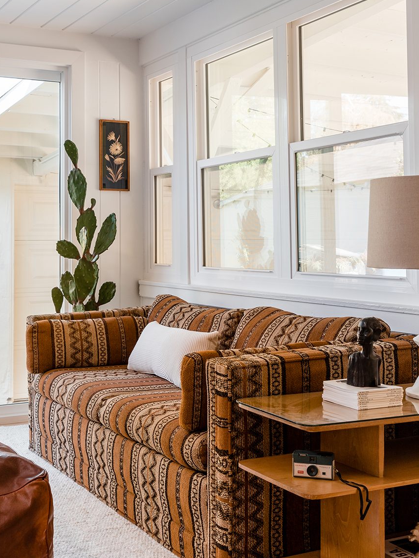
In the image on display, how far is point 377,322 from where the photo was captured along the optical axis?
2.13 m

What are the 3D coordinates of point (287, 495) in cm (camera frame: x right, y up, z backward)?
(24, -67, -227)

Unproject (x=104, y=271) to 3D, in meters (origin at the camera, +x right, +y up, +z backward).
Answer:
(-0.68, 0.05, -4.77)

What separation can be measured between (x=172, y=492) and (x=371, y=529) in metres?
0.71

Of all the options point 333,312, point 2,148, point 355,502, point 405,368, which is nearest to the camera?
point 355,502

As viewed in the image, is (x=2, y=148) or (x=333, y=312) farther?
(x=2, y=148)

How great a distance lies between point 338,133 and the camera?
129 inches

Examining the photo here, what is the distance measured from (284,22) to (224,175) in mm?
893

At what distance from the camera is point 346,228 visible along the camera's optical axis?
3.23 metres

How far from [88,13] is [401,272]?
2536 mm

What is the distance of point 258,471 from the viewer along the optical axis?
2.06 m

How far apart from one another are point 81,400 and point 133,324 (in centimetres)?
88

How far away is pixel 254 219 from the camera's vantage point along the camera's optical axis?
3.83m

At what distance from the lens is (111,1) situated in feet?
13.5

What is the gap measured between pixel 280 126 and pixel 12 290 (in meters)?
2.06

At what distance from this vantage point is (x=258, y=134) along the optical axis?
12.5ft

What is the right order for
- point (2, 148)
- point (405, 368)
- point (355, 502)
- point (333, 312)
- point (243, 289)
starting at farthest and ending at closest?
point (2, 148)
point (243, 289)
point (333, 312)
point (405, 368)
point (355, 502)

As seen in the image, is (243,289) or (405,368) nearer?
(405,368)

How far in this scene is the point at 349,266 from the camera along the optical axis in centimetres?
322

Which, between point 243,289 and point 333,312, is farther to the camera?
point 243,289

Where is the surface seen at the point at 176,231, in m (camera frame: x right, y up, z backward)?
(-0.20, 0.29, -4.50)

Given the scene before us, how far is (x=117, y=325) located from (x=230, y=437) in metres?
1.86

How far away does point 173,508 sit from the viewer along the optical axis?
247 cm
